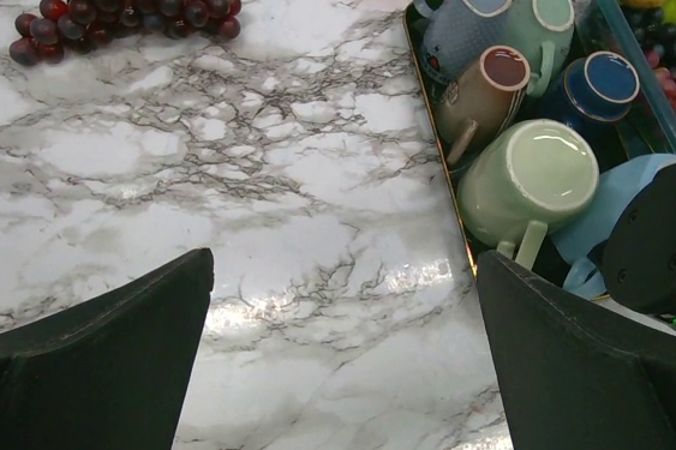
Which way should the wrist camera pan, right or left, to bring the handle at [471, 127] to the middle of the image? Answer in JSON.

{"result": "right"}

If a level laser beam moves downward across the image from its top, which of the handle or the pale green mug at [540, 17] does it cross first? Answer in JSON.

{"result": "the pale green mug"}

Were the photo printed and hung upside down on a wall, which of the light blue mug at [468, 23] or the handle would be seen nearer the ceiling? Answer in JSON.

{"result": "the handle"}

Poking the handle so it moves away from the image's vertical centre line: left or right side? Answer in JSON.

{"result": "left"}

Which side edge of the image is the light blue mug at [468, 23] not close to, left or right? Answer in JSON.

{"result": "left"}

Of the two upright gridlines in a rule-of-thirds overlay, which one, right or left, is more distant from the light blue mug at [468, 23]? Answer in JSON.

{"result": "left"}

